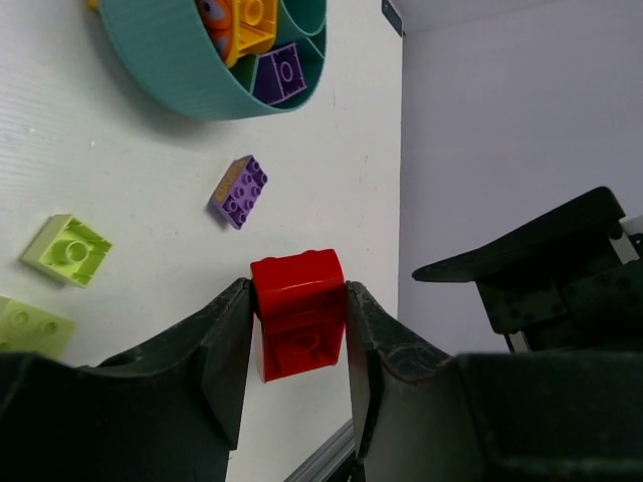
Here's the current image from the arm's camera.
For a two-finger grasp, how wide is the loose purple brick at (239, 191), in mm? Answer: Looks like 36mm.
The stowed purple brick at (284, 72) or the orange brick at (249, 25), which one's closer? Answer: It looks like the orange brick is nearer.
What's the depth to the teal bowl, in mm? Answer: Its depth is about 233mm.
